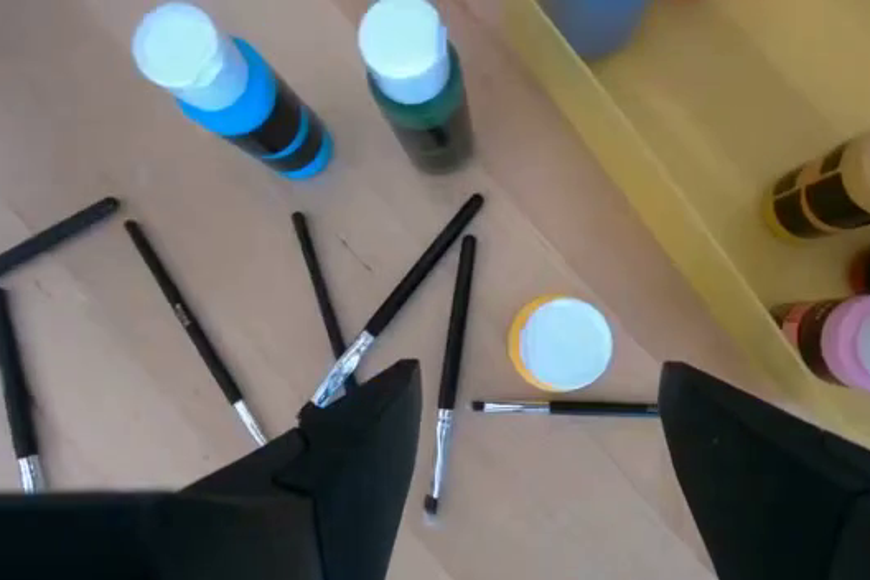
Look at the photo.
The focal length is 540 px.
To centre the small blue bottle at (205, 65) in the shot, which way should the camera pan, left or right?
Left

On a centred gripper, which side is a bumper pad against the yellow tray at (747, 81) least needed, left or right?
Left

